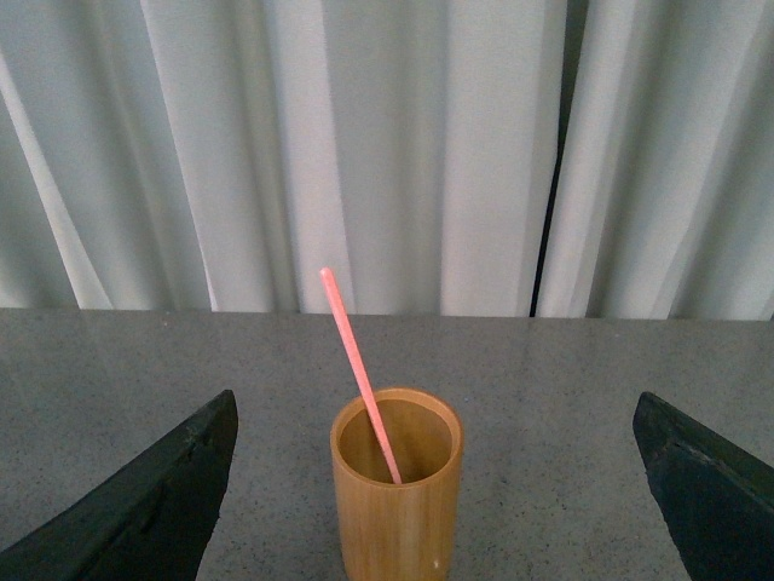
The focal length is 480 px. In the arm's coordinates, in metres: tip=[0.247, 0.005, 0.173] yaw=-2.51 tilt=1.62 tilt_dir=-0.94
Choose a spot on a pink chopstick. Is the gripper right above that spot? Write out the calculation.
Pink chopstick: at (329, 281)
Where the gripper would land: below the image
Offset right in the image: about -0.047 m
Offset up in the image: about 0.191 m
Image right, in the arm's axes = (cos(yaw), sin(yaw)) = (cos(-2.51), sin(-2.51)) = (-0.807, -0.590)
Image up, in the arm's axes = (-sin(yaw), cos(yaw)) = (0.590, -0.807)
Move = offset right * image right + offset up * image up = -0.047 * (-0.807, -0.590) + 0.191 * (0.590, -0.807) = (0.151, -0.126) m
Goal = tip + move = (0.247, 0.005) + (0.151, -0.126) = (0.398, -0.121) m
Distance to move = sqrt(0.151^2 + (-0.126)^2) = 0.197 m
Lined up (within 0.02 m)? 0.197 >= 0.02, so no
